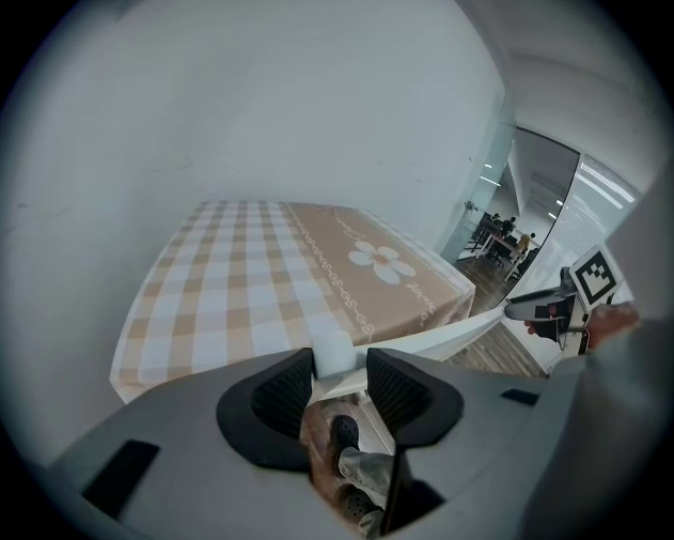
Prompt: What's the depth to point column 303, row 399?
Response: approx. 8.5 centimeters

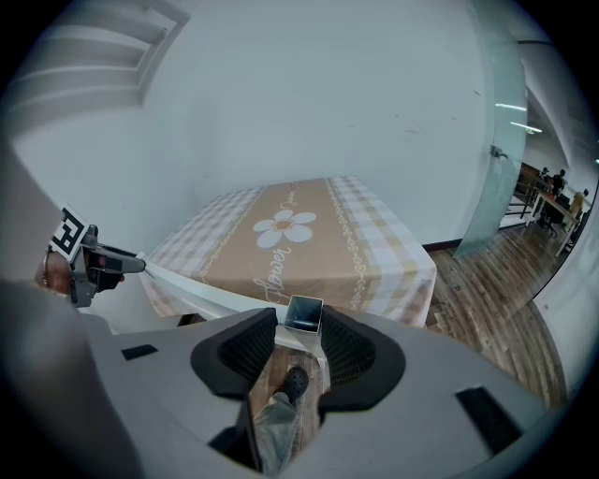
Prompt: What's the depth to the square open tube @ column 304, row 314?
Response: approx. 11.1 centimeters

